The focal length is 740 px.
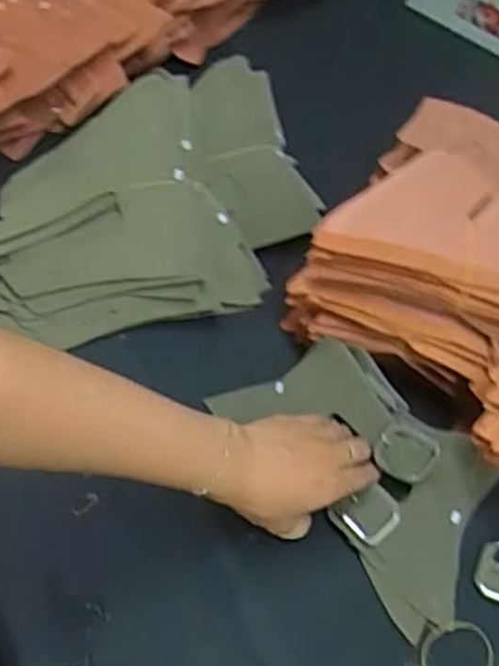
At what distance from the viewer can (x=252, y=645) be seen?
1.791 feet

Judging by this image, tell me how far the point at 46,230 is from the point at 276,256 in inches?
7.90

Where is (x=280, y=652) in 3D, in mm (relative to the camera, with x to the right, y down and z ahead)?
(23, 238, 543)

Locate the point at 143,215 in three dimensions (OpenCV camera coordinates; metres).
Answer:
(-0.088, -0.098, 0.627)

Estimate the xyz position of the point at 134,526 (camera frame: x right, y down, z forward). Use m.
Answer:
(-0.091, 0.153, 0.584)

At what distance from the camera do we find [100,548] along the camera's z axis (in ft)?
1.886

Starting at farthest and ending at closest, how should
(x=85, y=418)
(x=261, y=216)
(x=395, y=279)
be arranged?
(x=261, y=216) > (x=395, y=279) > (x=85, y=418)

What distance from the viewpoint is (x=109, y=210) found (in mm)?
631

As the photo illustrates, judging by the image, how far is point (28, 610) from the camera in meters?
0.550

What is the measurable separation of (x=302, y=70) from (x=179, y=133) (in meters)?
0.198

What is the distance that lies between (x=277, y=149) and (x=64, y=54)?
204 millimetres

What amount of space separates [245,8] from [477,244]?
1.282 ft

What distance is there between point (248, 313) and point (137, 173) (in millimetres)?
153

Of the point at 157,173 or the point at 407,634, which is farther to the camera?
the point at 157,173

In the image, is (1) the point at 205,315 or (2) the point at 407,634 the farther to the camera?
(1) the point at 205,315

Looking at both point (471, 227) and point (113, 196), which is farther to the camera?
point (113, 196)

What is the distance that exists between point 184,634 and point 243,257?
31.6 centimetres

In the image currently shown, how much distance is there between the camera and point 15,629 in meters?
0.543

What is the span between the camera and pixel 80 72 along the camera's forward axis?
2.256 ft

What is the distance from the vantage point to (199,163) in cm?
65.6

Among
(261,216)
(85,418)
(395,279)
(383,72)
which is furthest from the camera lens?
(383,72)

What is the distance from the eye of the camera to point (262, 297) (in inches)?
26.16

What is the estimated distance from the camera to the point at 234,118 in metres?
0.691
